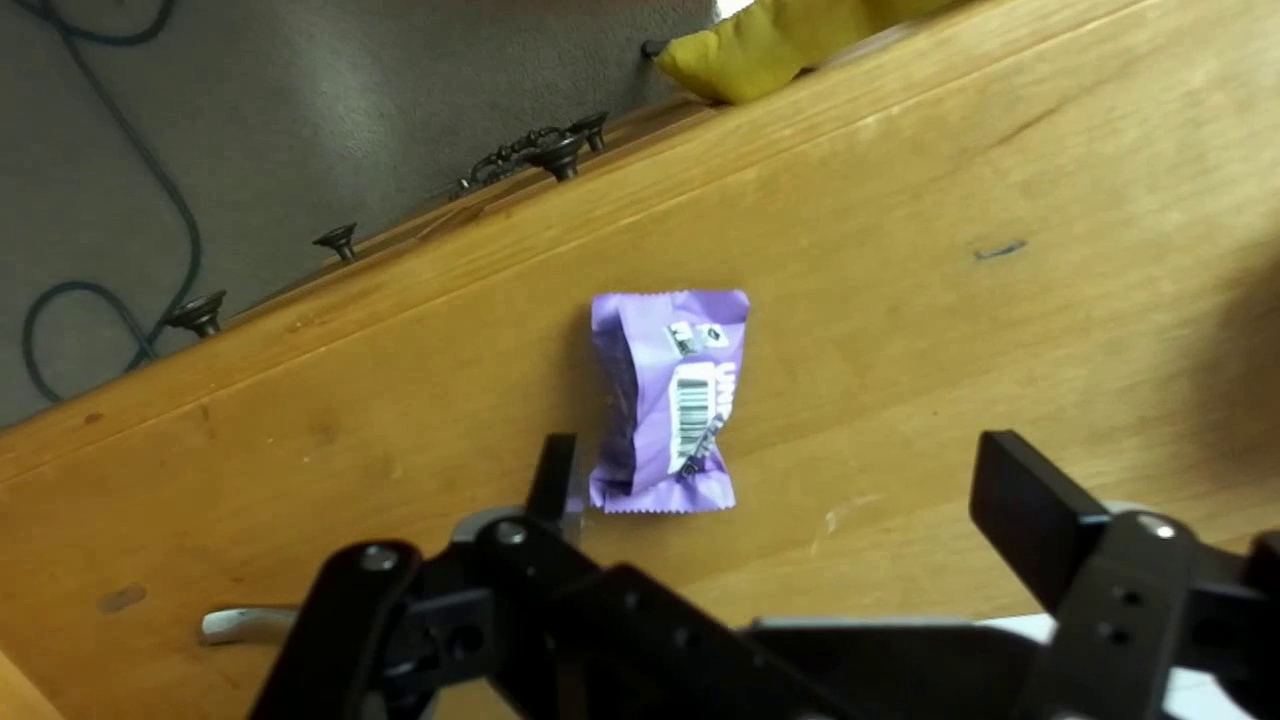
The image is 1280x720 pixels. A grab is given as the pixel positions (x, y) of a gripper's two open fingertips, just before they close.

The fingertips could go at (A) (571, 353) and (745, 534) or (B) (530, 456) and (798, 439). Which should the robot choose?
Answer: B

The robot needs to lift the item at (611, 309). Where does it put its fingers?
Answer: [[615, 261], [718, 516]]

